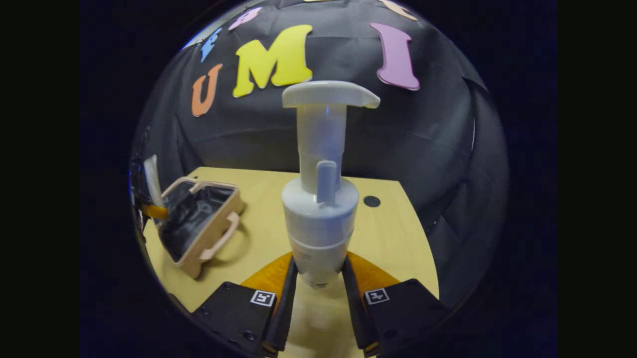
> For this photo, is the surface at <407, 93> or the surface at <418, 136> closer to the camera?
surface at <407, 93>
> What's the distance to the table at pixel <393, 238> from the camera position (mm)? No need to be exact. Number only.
352
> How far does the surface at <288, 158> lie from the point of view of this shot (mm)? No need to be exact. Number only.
698
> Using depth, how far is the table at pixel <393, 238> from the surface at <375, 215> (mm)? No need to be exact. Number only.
100
